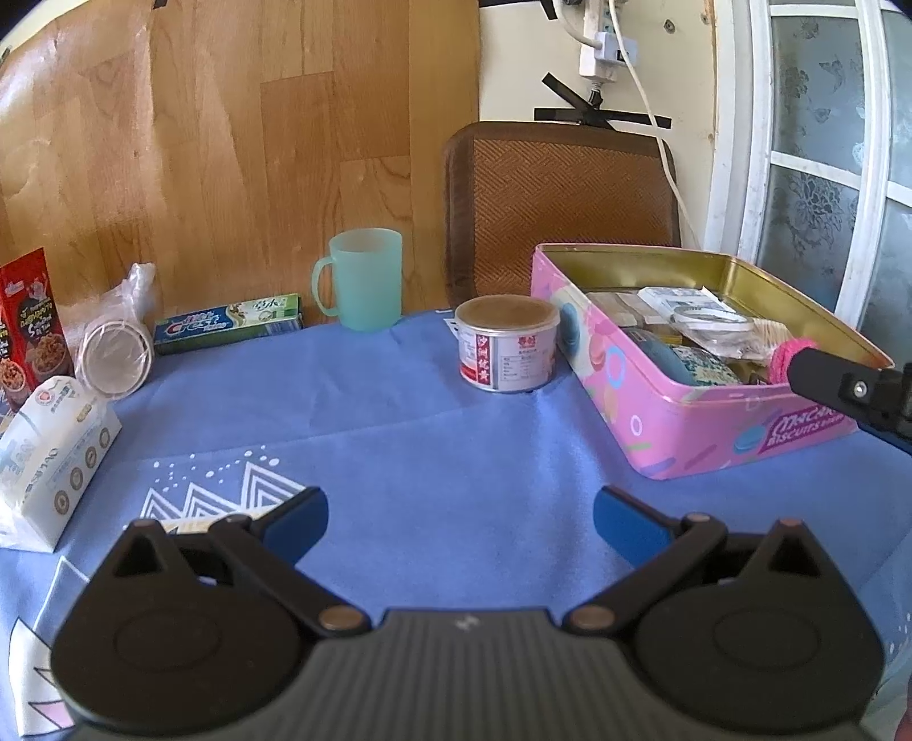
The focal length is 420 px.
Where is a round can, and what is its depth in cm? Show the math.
Location: (508, 351)
Edges: (457, 343), (556, 343)
Apparent size = 556 - 457 = 99 px
True size ≈ 8.1 cm
Depth = focal length · true size / apparent size = 420 · 8.1 / 99 = 34.4 cm
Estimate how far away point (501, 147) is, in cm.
47.7
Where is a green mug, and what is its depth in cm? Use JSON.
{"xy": [365, 280], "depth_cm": 44.6}
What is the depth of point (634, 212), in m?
0.556
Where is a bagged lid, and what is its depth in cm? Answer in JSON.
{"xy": [117, 354], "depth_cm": 34.6}
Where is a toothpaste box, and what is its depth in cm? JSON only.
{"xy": [228, 322], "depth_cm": 45.3}
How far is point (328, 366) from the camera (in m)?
0.394
